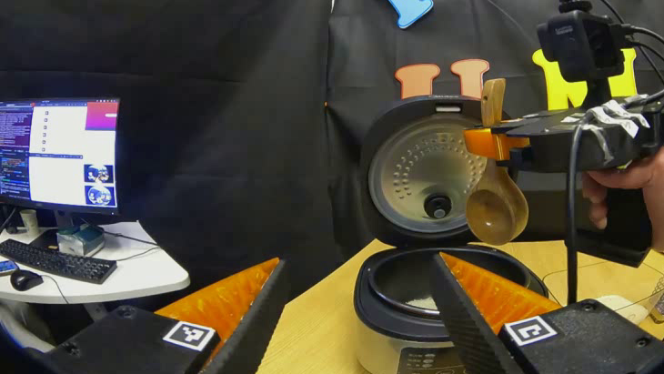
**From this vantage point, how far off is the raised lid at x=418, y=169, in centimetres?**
37.2 centimetres, roughly.

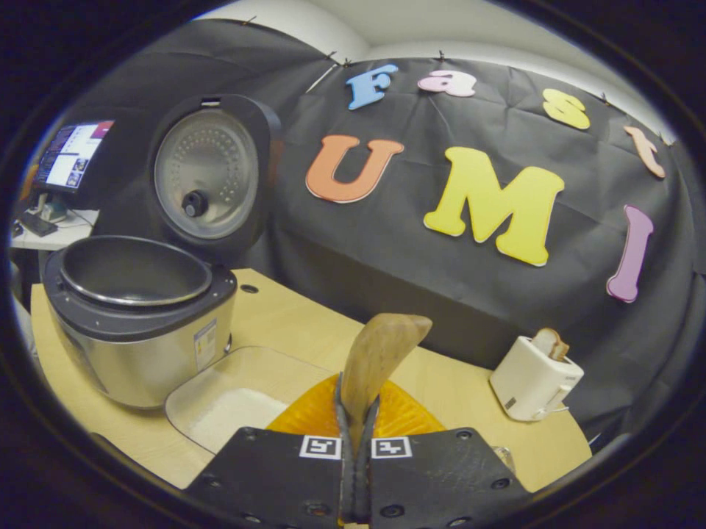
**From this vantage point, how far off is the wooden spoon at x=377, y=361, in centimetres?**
9.8 centimetres, roughly.

